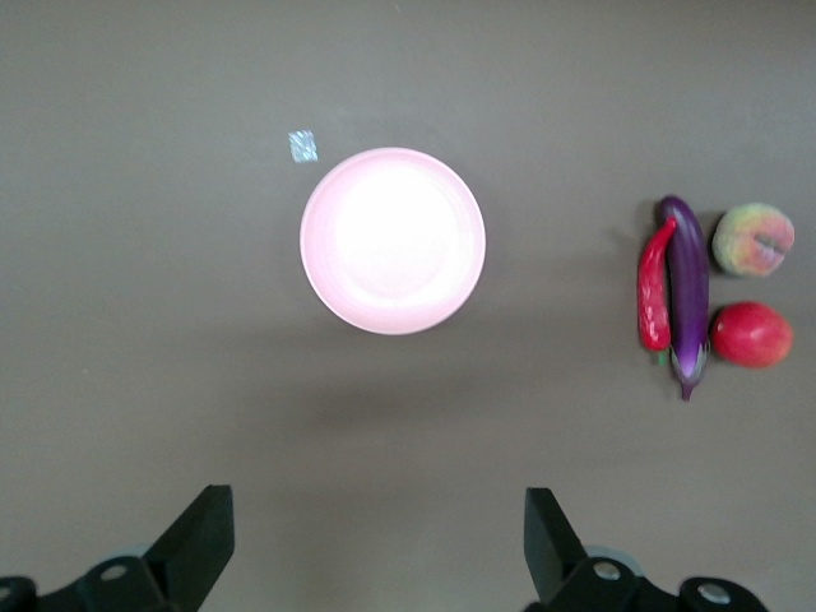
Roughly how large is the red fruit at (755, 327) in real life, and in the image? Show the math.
True size ≈ 7.3 cm
Opposite edges: (737, 364), (766, 306)
Size in pixels = √((766 − 737)² + (364 − 306)²) = 65 px
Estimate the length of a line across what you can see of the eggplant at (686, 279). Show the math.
True size ≈ 22.2 cm
Opposite edges: (679, 199), (696, 385)
Size in pixels = √((696 − 679)² + (385 − 199)²) = 187 px
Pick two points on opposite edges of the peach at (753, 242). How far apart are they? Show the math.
True size ≈ 7.9 cm
Opposite edges: (753, 203), (753, 276)
Size in pixels = 276 − 203 = 73 px
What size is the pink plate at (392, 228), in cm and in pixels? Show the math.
True size ≈ 19.9 cm
Opposite edges: (393, 148), (393, 333)
Size in pixels = 333 − 148 = 185 px
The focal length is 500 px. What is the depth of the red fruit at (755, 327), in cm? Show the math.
Distance = focal length × true size ÷ size in pixels = 500 × 7.3 ÷ 65 = 56.2 cm
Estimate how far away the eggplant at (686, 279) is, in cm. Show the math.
Distance = focal length × true size ÷ size in pixels = 500 × 22.2 ÷ 187 = 59.4 cm
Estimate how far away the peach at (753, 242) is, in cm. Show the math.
Distance = focal length × true size ÷ size in pixels = 500 × 7.9 ÷ 73 = 54.1 cm
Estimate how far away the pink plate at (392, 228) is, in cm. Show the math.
Distance = focal length × true size ÷ size in pixels = 500 × 19.9 ÷ 185 = 53.8 cm
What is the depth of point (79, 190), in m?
0.519
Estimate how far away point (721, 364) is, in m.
0.618
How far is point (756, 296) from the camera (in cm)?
60.6
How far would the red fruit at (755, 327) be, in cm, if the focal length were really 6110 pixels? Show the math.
Distance = focal length × true size ÷ size in pixels = 6110 × 7.3 ÷ 65 = 686.2 cm
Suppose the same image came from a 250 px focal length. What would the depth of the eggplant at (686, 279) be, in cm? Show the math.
Distance = focal length × true size ÷ size in pixels = 250 × 22.2 ÷ 187 = 29.7 cm
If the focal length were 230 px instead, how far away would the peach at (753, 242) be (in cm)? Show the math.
Distance = focal length × true size ÷ size in pixels = 230 × 7.9 ÷ 73 = 24.9 cm
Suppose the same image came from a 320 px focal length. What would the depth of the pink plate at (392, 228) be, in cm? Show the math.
Distance = focal length × true size ÷ size in pixels = 320 × 19.9 ÷ 185 = 34.4 cm
